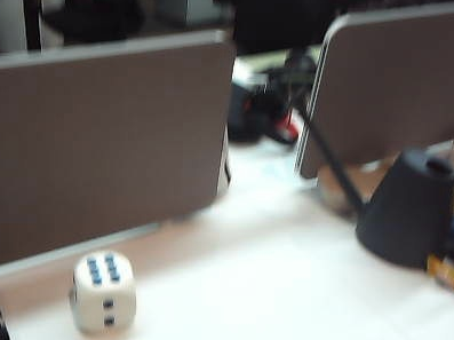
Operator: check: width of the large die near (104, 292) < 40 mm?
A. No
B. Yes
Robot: A.
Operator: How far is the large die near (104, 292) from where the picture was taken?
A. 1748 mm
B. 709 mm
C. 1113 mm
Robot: B.
